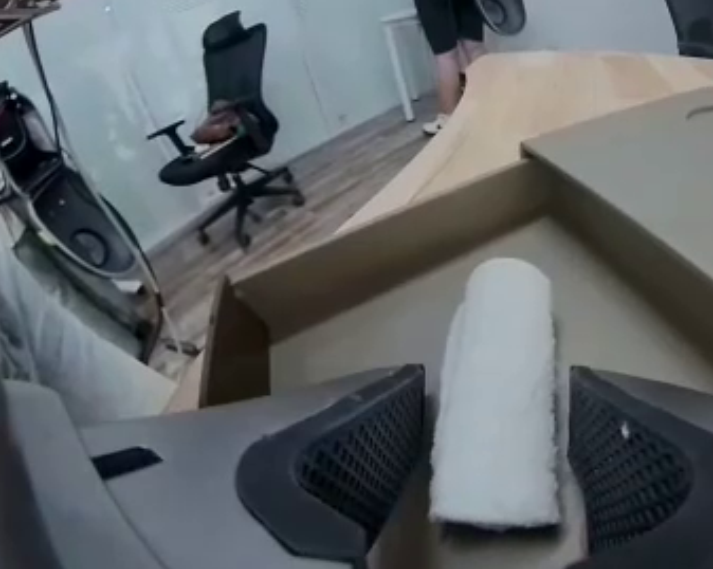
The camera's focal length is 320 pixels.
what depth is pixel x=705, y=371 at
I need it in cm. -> About 6.7 centimeters.
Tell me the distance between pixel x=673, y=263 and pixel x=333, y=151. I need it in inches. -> About 90.0 inches.
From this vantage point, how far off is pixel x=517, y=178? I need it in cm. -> About 13.2 centimeters.
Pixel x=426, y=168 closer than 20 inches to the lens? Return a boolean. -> True
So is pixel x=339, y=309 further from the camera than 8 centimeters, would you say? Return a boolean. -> True
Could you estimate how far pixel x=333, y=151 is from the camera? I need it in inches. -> About 84.6 inches.
